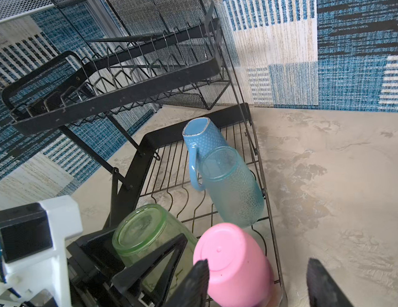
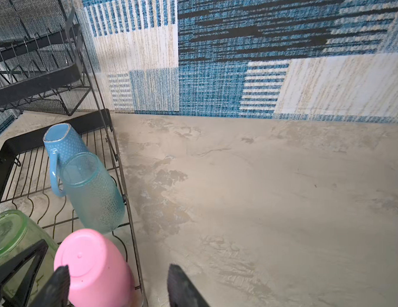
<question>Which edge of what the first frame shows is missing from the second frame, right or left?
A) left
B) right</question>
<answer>A</answer>
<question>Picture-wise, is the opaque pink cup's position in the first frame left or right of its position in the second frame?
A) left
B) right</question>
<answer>B</answer>
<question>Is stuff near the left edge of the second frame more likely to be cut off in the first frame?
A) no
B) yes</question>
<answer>A</answer>
